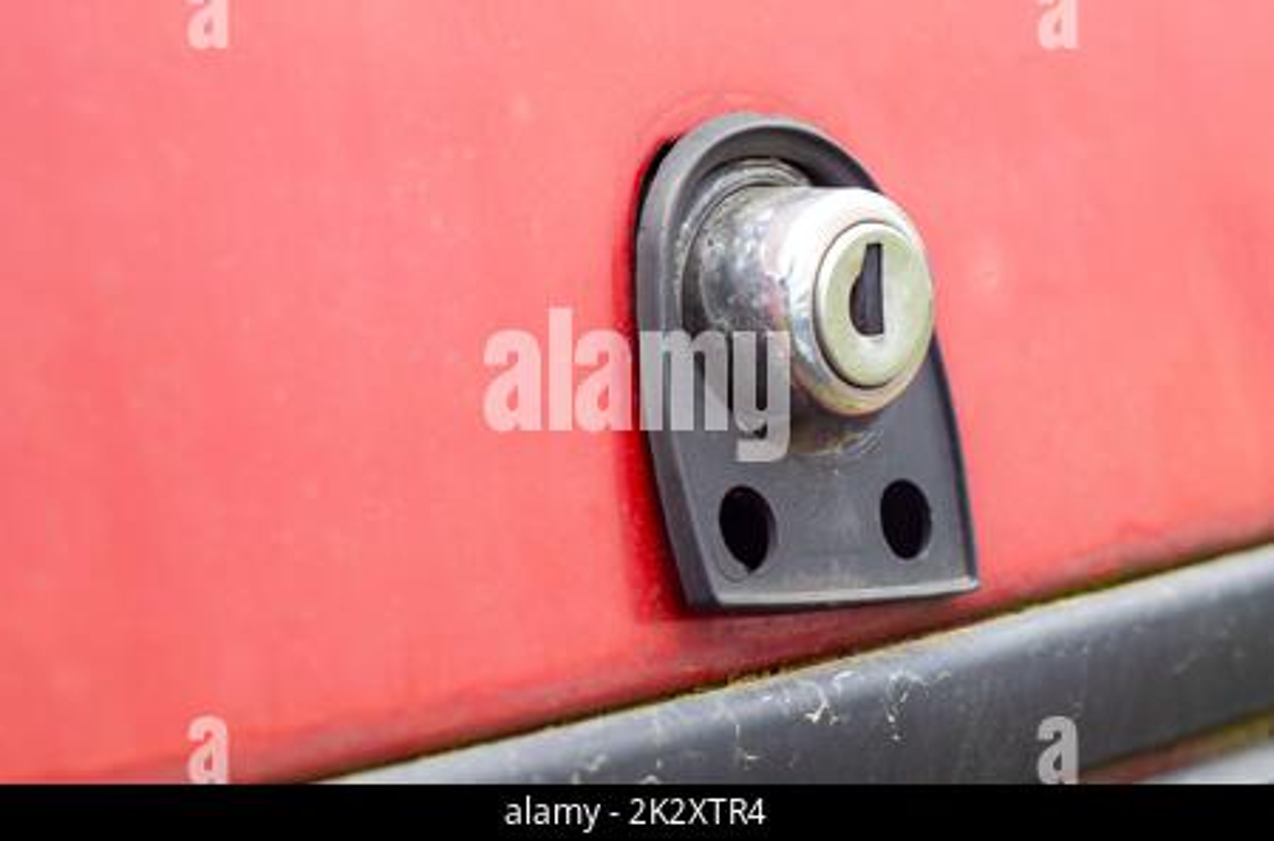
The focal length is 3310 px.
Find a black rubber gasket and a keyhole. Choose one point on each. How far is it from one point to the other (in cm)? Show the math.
Black rubber gasket: pixel (799, 482), depth ~ 31.7 cm
Keyhole: pixel (870, 295), depth ~ 31.1 cm
Gap in the image plane ~ 1.9 cm
Depth gap = 31.7 - 31.1 = 0.6 cm
Distance = sqrt(gap in the image plane**2 + depth gap**2) = sqrt(1.9**2 + 0.6**2) = 2.0 cm
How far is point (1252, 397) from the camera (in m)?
0.364
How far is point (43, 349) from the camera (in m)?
0.270
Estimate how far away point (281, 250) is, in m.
0.284
